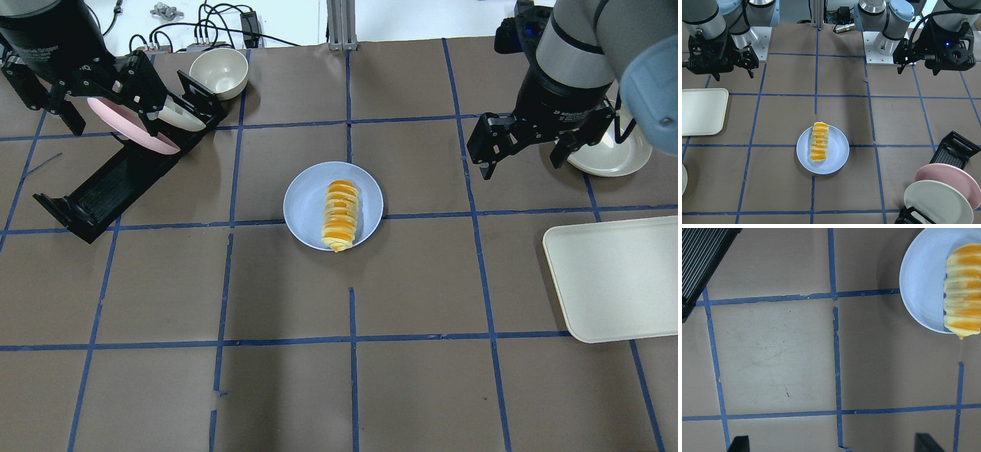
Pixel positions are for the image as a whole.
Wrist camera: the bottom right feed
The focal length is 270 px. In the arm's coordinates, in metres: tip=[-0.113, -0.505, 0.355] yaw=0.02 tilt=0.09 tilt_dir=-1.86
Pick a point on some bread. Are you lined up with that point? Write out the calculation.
Bread: pixel (967, 291)
Where the gripper would land: (821, 336)
Error right in the picture ≈ 0.237 m
Error up in the picture ≈ 0.080 m
Picture right, in the arm's axes = (cos(yaw), sin(yaw)) = (cos(0.02), sin(0.02)) = (1.000, 0.020)
Picture up, in the arm's axes = (-sin(yaw), cos(yaw)) = (-0.020, 1.000)
Move = error right × picture right + error up × picture up = 0.237 × (1.000, 0.020) + 0.080 × (-0.020, 1.000) = (0.235, 0.085) m
Target = tip + move = (-0.113, -0.505) + (0.235, 0.085) = (0.122, -0.420) m
Distance to move = √(0.235² + 0.085²) = 0.250 m
Lined up (within 0.02 m)? 0.250 ≥ 0.02, so no
